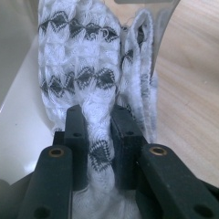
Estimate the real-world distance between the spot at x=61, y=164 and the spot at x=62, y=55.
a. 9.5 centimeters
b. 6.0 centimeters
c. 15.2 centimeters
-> b
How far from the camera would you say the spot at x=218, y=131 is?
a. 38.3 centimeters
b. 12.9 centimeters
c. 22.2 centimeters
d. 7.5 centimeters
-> b
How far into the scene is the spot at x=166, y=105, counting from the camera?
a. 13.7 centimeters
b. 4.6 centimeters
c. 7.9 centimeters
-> a
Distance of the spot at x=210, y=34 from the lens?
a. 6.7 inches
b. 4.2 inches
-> a
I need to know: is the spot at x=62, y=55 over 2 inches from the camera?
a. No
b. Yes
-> b
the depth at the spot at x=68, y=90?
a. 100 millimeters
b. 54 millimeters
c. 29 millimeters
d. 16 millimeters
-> a
